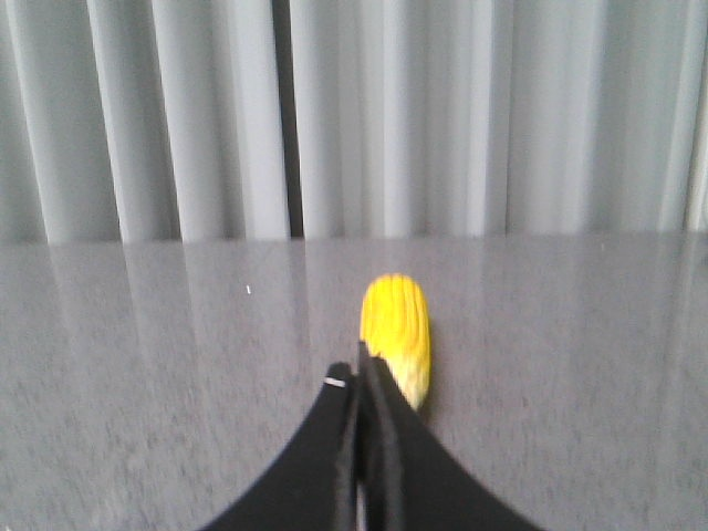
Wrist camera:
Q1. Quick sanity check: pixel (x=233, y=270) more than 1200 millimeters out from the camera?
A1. no

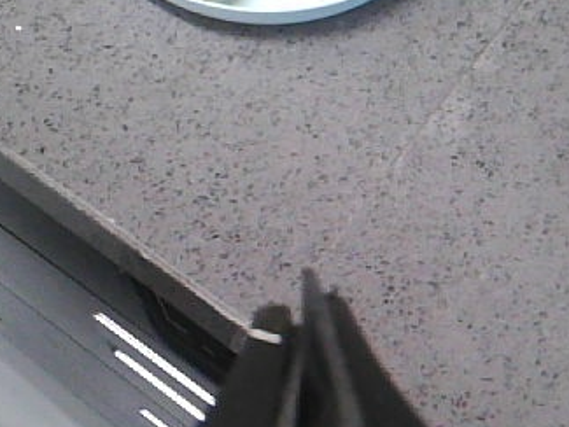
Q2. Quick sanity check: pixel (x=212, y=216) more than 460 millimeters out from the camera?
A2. no

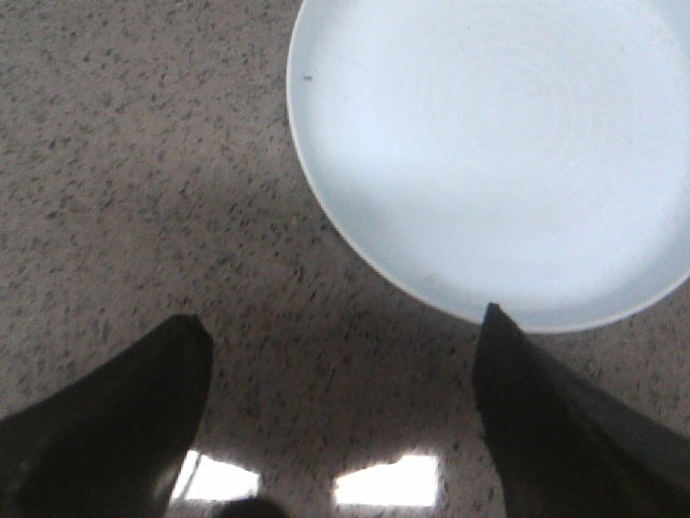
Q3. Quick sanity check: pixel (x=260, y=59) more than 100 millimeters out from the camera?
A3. yes

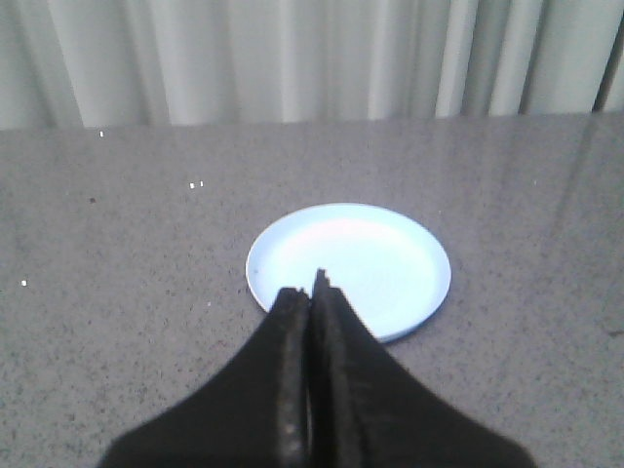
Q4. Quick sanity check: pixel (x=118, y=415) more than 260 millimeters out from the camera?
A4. yes

